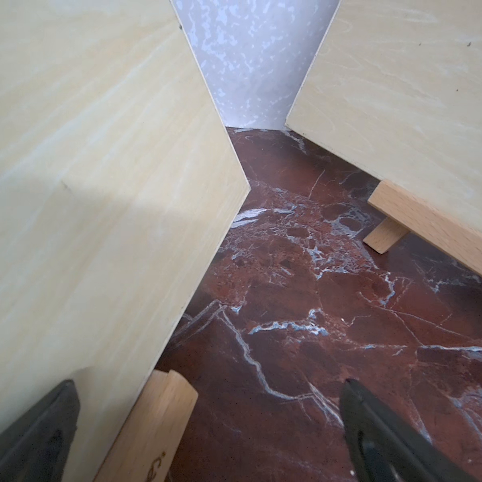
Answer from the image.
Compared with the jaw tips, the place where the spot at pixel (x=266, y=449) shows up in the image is lower.
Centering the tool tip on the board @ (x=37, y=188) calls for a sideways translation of 0.053 metres left.
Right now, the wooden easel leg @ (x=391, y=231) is 0.208 metres from the gripper tips.
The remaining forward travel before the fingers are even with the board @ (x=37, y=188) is 0.019 metres.
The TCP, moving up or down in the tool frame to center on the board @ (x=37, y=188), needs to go 0.063 metres up.
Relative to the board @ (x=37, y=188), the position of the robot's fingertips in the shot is lower.
